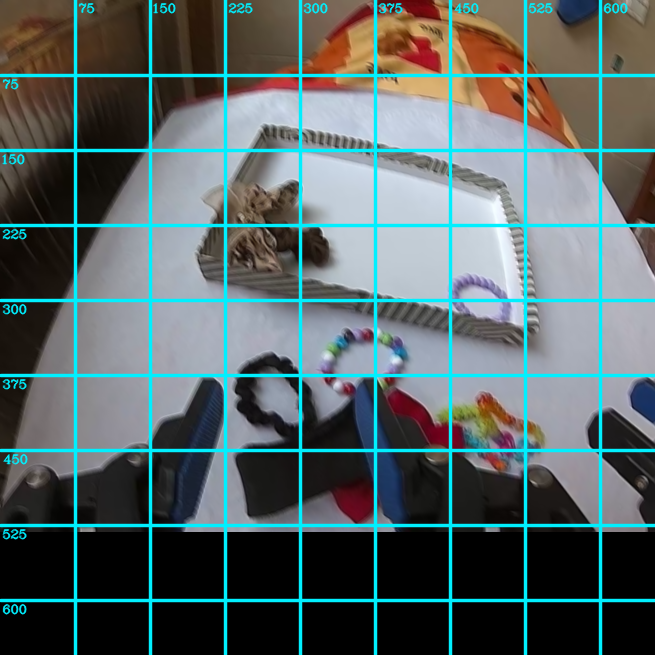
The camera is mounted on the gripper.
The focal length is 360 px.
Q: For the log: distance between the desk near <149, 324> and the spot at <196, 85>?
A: about 0.668 m
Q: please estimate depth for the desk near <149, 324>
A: about 0.286 m
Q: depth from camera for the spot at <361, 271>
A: about 0.356 m
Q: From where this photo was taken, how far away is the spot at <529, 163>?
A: about 0.505 m
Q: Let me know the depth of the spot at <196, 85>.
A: about 0.723 m
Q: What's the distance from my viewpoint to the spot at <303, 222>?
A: about 0.385 m
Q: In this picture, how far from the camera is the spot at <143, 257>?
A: about 0.331 m
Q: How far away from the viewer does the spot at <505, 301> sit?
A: about 0.350 m
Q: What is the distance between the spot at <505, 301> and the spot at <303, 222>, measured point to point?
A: about 0.237 m
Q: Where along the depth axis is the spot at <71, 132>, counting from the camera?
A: about 0.380 m
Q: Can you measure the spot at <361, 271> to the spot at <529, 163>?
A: about 0.380 m
